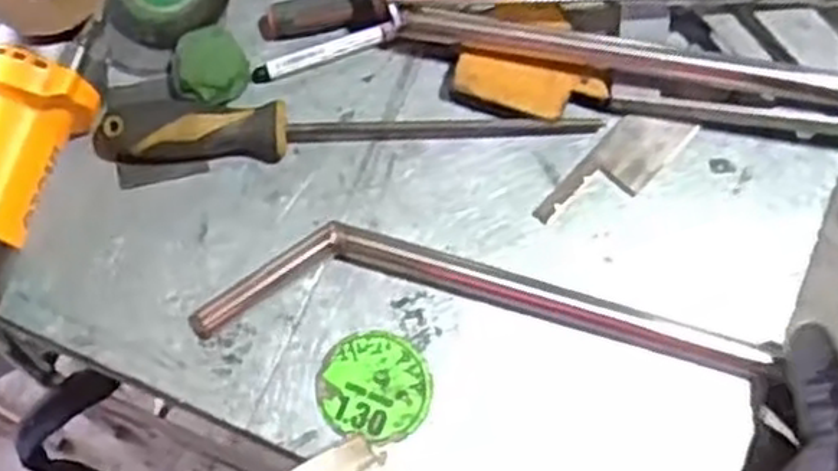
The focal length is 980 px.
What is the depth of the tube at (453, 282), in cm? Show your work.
Opposite edges: (196, 308), (774, 353)
True span across the line of sight: about 34.6 cm
Span in the image = sqrt((774 - 196)^2 + (353 - 308)^2) = 580 px
Distance from the camera = focal length * true span / span in the image = 980 * 34.6 / 580 = 58.5 cm
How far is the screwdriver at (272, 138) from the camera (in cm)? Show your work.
Opposite edges: (92, 131), (596, 131)
True span across the line of sight: about 31.0 cm
Span in the image = 596 - 92 = 504 px
Distance from the camera = focal length * true span / span in the image = 980 * 31.0 / 504 = 60.3 cm
